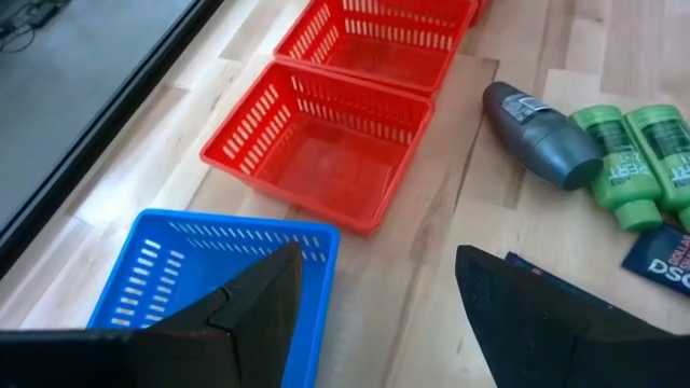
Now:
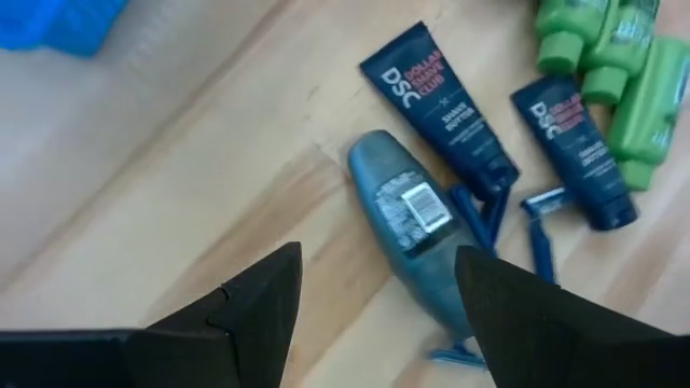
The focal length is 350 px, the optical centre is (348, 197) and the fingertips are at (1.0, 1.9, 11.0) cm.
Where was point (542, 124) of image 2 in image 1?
[673, 277]
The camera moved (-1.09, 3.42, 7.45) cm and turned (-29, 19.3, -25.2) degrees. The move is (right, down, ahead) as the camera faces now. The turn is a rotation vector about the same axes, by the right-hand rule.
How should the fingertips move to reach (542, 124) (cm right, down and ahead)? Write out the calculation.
Same point in image 1: (673, 277)
Lens distortion: small
With the camera's turn undone = (673, 277) rotated by (29, -19.3, 25.2) degrees = (478, 182)
Parallax in x = 478 − 542 = -64 px
Pixels from centre = 478 − 348 = 130 px
Depth = (focal length × move right − pixels from centre × move ahead) ÷ parallax = (350 × (-1.09) − 130 × 7.45) ÷ (-64) = (-381.5 − 968.5) ÷ (-64) = -1350 ÷ (-64) = 21.1 cm
Right of the camera ≈ 11.9 cm
Down from the camera ≈ -4.4 cm
From the fingertips = (right, down, depth) − fingertips = (11.9, -4.4, 21.1) − (1.0, 1.9, 11.0) = (10.9, -6.3, 10.1) cm
Between the fingers? no
